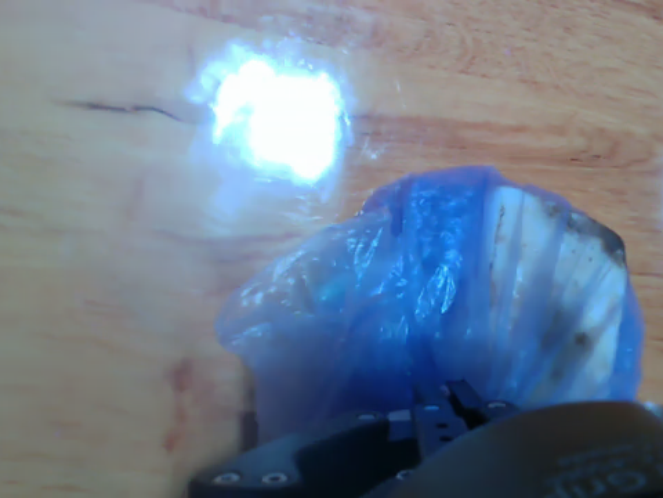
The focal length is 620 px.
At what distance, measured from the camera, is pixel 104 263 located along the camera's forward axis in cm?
33.3

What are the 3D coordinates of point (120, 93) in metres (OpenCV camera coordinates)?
(-0.110, -0.082, 0.330)

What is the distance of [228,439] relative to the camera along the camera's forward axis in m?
0.344

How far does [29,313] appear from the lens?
33.1 centimetres

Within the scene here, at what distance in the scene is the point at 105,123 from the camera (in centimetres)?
33.0

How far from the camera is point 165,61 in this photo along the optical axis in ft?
1.088

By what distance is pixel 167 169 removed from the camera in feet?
1.096

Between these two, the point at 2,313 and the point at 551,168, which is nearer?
the point at 2,313

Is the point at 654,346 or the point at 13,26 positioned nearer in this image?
the point at 13,26

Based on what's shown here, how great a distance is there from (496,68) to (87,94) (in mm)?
220

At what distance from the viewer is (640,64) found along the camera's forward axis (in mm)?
353

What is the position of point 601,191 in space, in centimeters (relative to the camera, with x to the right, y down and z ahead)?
(15.3, -3.3, 35.4)

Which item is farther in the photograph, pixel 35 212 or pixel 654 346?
pixel 654 346

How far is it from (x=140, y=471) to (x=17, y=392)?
0.077 m

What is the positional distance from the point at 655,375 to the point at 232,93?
0.947 ft

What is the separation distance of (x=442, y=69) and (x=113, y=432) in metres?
0.266

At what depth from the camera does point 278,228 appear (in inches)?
13.41

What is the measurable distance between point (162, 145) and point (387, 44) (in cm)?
13.3

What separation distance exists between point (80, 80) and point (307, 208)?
0.442ft

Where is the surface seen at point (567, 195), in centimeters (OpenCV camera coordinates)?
(13.3, -3.0, 35.2)

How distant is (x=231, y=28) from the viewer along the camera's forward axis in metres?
0.334
